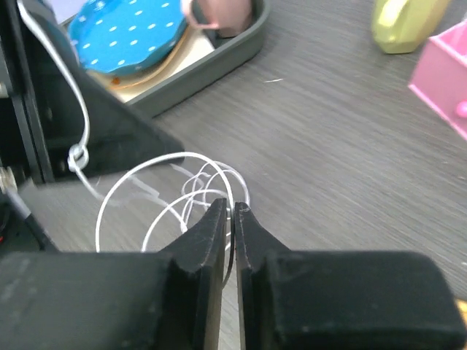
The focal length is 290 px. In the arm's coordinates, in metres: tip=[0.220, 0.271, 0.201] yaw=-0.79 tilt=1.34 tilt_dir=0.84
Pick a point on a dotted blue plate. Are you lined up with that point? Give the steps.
Dotted blue plate: pixel (120, 38)
Going straight down, the gripper lands at: (274, 265)
Offset right in the image ≈ -0.202 m
Offset up in the image ≈ 0.322 m
Image right, in the arm's axes = (cos(yaw), sin(yaw)) = (cos(-0.79), sin(-0.79)) = (0.704, -0.710)
Image up, in the arm's axes = (-sin(yaw), cos(yaw)) = (0.710, 0.704)
Move = offset right * image right + offset up * image up = -0.202 * (0.704, -0.710) + 0.322 * (0.710, 0.704) = (0.086, 0.370) m
New position = tip + move = (0.220, 0.271) + (0.086, 0.370) = (0.306, 0.641) m
Length of the move = sqrt(0.086^2 + 0.370^2) = 0.380 m
Lined up (within 0.02 m)? 0.380 >= 0.02, so no
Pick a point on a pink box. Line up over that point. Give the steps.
Pink box: pixel (438, 82)
Going straight down, the gripper lands at: (274, 265)
Offset right in the image ≈ 0.196 m
Offset up in the image ≈ 0.181 m
Image right, in the arm's axes = (cos(yaw), sin(yaw)) = (cos(-0.79), sin(-0.79)) = (0.704, -0.710)
Image up, in the arm's axes = (-sin(yaw), cos(yaw)) = (0.710, 0.704)
Move = offset right * image right + offset up * image up = 0.196 * (0.704, -0.710) + 0.181 * (0.710, 0.704) = (0.266, -0.012) m
New position = tip + move = (0.220, 0.271) + (0.266, -0.012) = (0.486, 0.259) m
Length of the move = sqrt(0.266^2 + (-0.012)^2) = 0.266 m
Lined up to begin with (within 0.02 m)? 0.266 >= 0.02, so no
